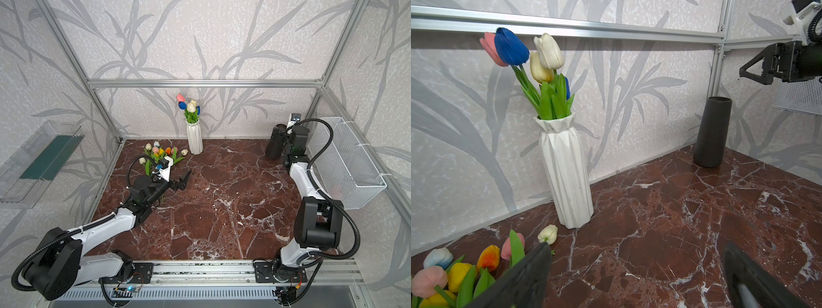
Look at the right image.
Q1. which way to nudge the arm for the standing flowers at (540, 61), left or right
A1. Looks like left.

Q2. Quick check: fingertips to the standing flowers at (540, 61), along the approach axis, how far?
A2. About 24.1 centimeters along the axis.

